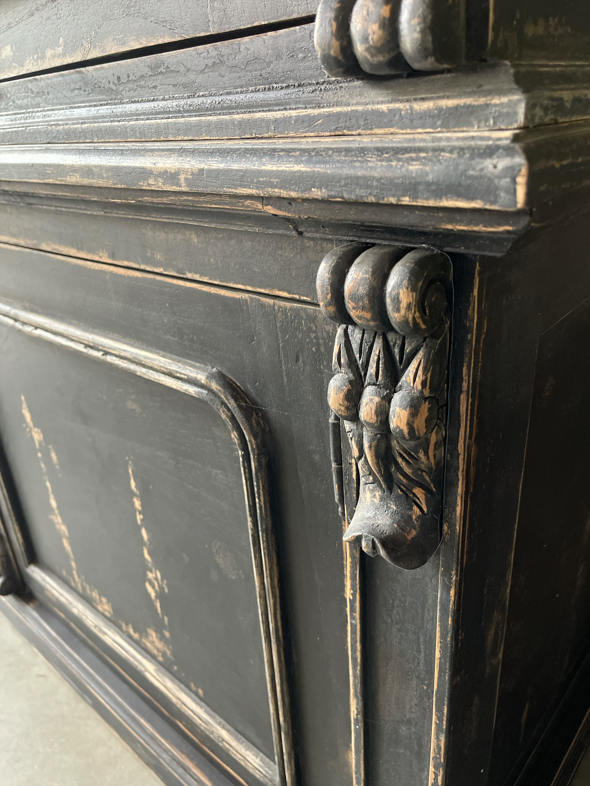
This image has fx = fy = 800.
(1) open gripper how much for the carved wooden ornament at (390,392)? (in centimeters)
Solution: 5.8 cm
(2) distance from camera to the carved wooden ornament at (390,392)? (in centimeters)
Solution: 40.0 cm
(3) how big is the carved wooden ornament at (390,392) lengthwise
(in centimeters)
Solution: 16.0 cm
